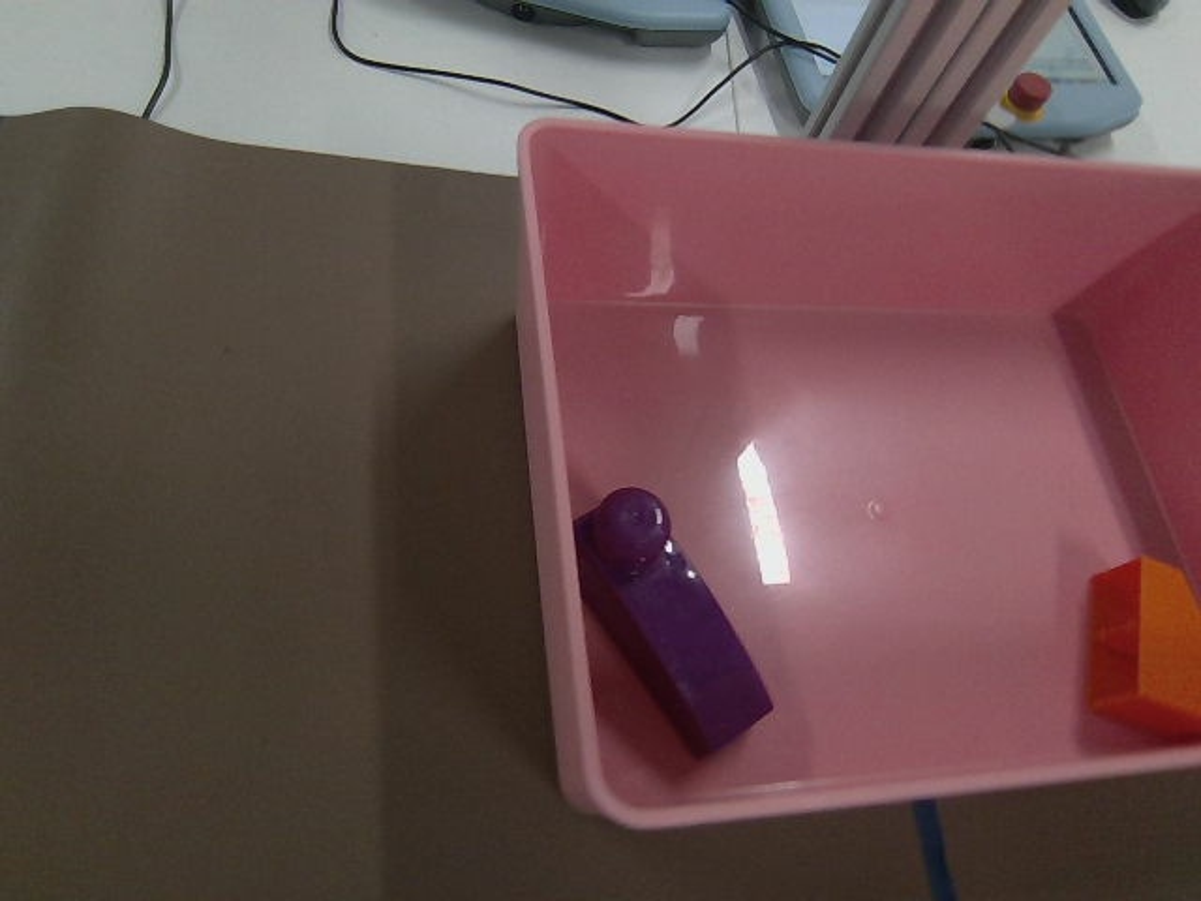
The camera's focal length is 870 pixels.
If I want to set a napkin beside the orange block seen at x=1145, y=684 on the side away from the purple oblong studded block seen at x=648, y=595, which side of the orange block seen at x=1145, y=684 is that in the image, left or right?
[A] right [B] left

[A]

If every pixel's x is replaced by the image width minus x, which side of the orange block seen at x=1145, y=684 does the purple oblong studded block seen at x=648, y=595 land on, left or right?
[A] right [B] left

[A]

